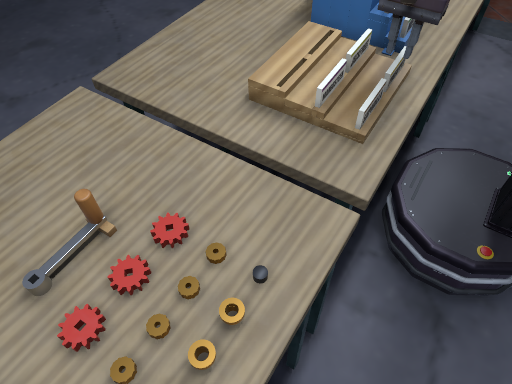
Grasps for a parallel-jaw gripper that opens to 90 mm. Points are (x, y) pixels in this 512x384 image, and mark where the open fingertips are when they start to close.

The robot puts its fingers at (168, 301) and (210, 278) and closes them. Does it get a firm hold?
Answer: Yes

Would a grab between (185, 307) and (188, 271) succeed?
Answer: Yes

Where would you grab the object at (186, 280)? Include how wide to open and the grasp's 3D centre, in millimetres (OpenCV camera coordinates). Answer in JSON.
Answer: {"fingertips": [[171, 296], [206, 282]], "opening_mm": 51, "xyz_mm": [-94, 138, 556]}

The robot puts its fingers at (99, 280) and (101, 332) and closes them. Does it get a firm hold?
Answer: No

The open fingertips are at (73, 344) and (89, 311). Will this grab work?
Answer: No

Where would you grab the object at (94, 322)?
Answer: [[56, 353], [107, 304]]

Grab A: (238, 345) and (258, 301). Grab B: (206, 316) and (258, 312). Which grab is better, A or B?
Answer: B

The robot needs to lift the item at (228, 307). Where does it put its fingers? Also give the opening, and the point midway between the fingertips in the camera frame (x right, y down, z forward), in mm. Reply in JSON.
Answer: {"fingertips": [[212, 319], [253, 311]], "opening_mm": 55, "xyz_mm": [-31, 167, 527]}

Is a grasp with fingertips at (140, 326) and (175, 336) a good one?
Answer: Yes

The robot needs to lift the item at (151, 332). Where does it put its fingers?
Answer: [[140, 340], [176, 316]]

